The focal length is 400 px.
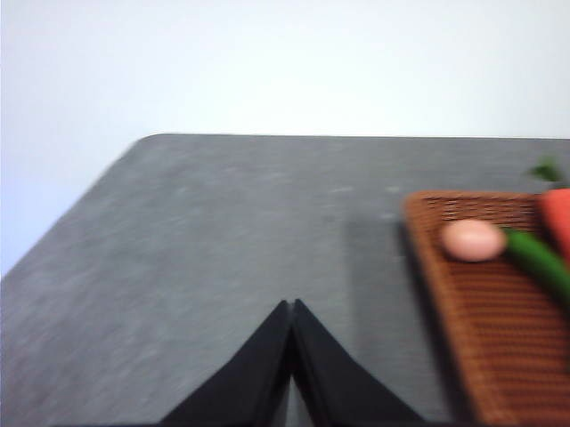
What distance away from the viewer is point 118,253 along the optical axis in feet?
1.54

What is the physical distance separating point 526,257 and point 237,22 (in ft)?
1.79

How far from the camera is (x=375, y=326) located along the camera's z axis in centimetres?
37.0

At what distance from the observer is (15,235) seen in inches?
35.11

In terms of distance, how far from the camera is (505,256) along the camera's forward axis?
0.42 meters

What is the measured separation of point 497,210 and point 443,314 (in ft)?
0.66

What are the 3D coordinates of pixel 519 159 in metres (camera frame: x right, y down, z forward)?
(0.369, -0.088, 0.660)

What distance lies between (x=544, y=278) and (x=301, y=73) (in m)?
0.49

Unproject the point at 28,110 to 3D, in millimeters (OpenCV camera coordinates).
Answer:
(-485, -191, 749)

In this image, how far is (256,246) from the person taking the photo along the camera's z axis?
477 millimetres

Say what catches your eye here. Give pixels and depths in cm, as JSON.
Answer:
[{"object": "basket", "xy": [481, 311], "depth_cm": 36.8}, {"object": "green pod", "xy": [539, 260], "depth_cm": 38.5}]

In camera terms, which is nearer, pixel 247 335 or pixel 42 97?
pixel 247 335

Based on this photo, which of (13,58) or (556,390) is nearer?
(556,390)

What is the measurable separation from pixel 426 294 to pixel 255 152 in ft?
1.34

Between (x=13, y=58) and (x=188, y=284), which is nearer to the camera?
(x=188, y=284)

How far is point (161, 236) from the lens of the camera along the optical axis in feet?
1.63

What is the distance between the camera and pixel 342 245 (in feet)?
1.55

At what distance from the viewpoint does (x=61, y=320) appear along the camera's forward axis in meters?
0.38
